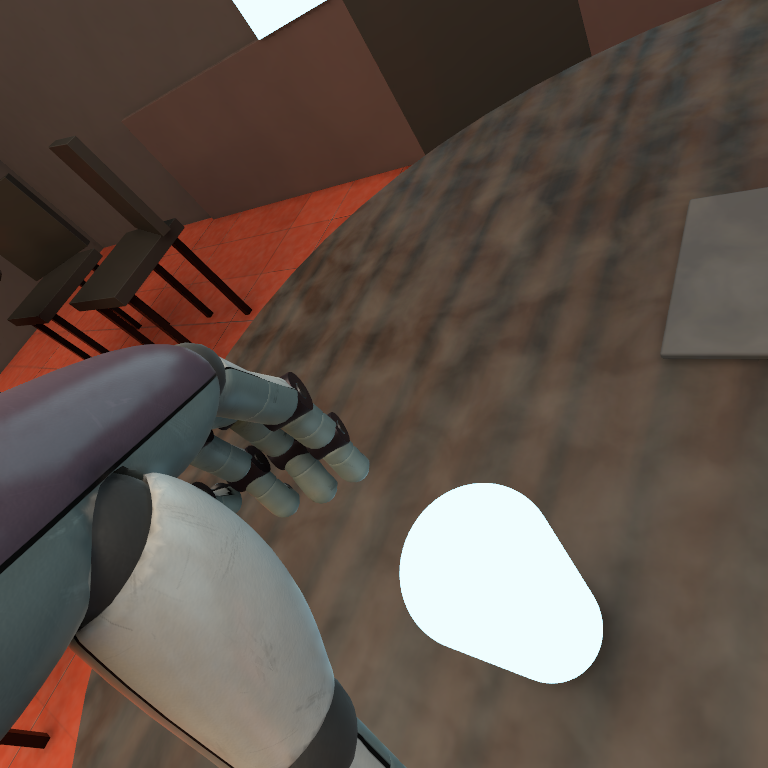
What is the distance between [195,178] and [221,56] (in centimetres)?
87.2

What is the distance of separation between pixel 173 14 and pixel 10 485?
276.3cm

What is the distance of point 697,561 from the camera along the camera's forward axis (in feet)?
0.836

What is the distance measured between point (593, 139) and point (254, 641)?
0.531 m

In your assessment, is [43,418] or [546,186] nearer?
[43,418]

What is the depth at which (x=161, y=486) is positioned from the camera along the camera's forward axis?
81 millimetres

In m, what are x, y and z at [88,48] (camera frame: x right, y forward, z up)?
(-1.428, 2.527, 1.621)

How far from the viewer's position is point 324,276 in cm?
59.9

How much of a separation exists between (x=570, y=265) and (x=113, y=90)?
3.115 m

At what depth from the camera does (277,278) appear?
7.843 ft

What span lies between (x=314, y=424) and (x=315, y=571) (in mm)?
216

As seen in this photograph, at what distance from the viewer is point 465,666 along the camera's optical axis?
0.282m

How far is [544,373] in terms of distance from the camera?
1.196 feet

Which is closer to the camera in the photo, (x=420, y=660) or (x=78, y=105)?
(x=420, y=660)

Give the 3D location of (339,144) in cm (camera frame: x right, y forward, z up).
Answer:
(-20.4, 240.1, 110.0)

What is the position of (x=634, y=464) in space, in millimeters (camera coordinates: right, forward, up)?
(142, 297, -46)

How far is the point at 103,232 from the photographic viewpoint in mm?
4092

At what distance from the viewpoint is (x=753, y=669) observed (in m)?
0.222

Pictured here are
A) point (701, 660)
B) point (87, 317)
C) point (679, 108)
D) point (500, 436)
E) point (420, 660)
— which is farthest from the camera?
point (87, 317)

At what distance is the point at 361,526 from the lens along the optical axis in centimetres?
37.1

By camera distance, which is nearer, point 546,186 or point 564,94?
point 546,186

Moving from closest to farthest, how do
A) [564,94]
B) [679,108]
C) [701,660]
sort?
[701,660]
[679,108]
[564,94]

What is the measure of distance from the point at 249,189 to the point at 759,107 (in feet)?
9.385
